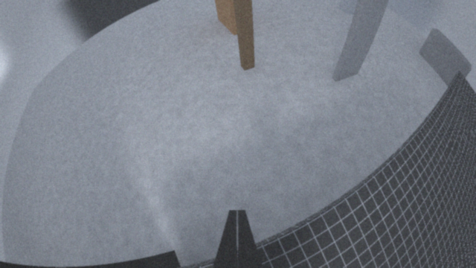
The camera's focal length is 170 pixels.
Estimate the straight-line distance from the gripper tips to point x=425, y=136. The fingertips are 25.8 centimetres from point x=425, y=136.
